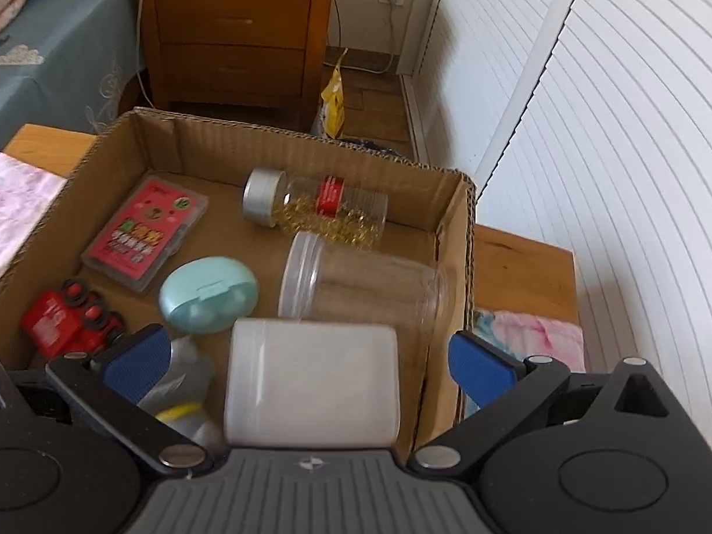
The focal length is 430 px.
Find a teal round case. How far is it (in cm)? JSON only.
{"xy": [208, 292], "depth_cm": 24.7}
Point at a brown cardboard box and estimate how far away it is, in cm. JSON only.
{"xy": [204, 156], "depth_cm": 31.8}
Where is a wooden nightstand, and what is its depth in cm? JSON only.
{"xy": [237, 22], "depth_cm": 95.1}
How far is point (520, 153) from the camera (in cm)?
61.5
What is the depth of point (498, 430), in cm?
6.2
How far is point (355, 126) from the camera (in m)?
1.302
